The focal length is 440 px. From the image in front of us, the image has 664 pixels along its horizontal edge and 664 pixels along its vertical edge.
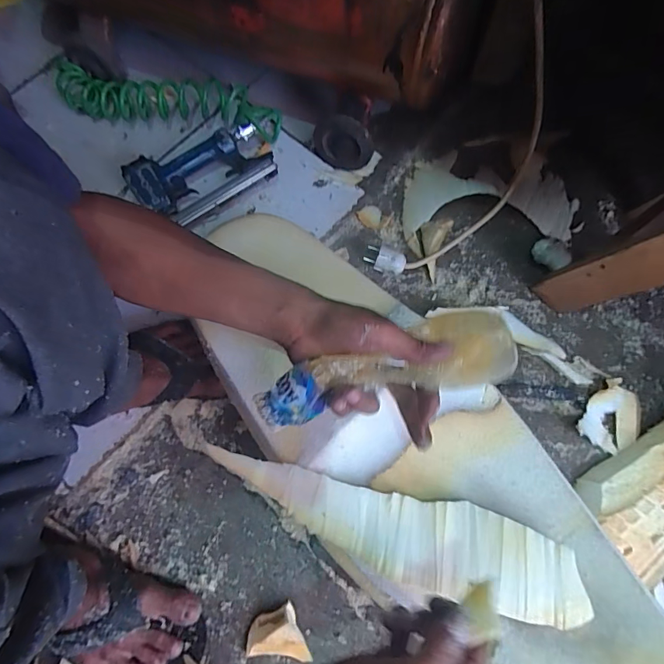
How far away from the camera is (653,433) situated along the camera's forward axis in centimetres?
56.9

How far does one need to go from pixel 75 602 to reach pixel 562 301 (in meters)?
0.68

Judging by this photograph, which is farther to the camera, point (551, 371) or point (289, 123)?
point (289, 123)

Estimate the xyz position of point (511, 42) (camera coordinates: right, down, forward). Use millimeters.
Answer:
(276, -445, 679)

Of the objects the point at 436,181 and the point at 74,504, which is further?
the point at 436,181

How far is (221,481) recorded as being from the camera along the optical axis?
1.882 ft

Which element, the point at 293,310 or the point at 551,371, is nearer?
the point at 293,310

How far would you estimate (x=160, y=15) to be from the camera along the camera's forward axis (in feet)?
1.94

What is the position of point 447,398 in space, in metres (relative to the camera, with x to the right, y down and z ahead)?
(0.126, 0.073, 0.481)

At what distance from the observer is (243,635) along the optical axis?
52.1 centimetres

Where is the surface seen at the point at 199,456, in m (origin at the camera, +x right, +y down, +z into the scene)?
(-0.175, 0.165, 0.586)

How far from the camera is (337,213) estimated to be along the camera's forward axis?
0.69 m

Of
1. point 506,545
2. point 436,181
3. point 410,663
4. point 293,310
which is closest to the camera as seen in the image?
point 410,663

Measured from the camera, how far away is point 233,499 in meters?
0.57

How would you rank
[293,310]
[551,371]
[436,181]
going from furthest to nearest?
[436,181], [551,371], [293,310]

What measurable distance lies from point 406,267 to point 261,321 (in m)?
0.34

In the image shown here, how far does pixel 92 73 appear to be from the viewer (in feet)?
2.25

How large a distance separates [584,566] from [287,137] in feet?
2.25

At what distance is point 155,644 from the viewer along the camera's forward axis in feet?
1.63

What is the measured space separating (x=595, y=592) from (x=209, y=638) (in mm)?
419

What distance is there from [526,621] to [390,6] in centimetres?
61.5

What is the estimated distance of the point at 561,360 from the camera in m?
0.61

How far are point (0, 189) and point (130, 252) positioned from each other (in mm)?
164
